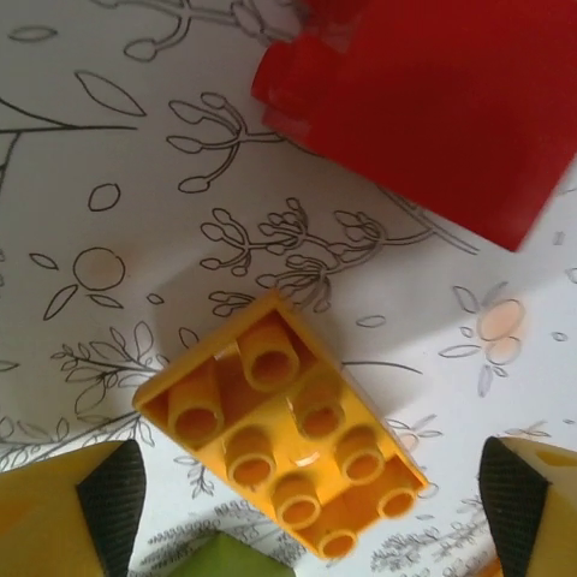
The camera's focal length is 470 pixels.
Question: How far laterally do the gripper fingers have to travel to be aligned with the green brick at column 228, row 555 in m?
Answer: Left 0.021 meters.

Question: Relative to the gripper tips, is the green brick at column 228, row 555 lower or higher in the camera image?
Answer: Lower.

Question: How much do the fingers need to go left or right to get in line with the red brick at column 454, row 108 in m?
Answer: Right 0.018 meters.

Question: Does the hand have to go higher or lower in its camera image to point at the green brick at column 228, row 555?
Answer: Down.

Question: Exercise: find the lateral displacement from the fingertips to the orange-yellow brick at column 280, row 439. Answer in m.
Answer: Left 0.006 meters.

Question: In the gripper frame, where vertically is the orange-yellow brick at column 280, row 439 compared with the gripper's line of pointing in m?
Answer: Up 0.006 meters.

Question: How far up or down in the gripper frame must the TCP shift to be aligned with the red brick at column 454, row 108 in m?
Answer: Up 0.067 meters.

